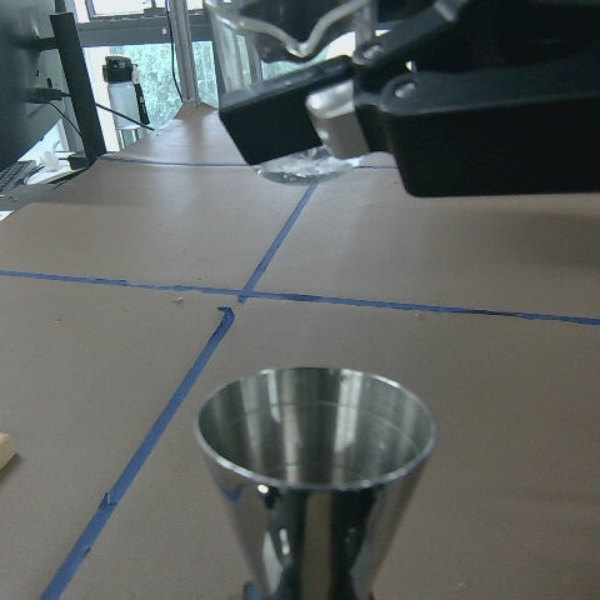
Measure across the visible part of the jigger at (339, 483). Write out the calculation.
Physical size ≈ 6.3 cm
Endpoints: (215, 483), (415, 483)
Apparent size = 415 - 215 = 200 px
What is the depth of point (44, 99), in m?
1.046
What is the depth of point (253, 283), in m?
0.590
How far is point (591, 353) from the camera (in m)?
0.449
